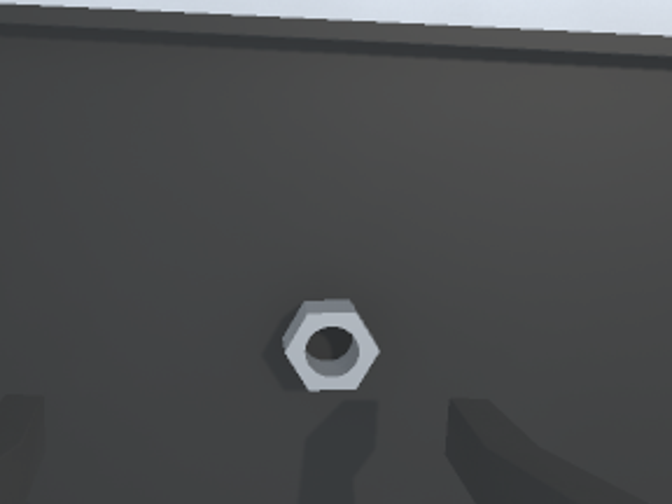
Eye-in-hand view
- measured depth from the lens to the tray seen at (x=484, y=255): 19 cm
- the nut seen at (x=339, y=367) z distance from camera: 19 cm
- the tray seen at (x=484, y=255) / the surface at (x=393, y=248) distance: 2 cm
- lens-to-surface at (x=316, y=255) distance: 19 cm
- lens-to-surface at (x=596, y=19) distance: 19 cm
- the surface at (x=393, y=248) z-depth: 19 cm
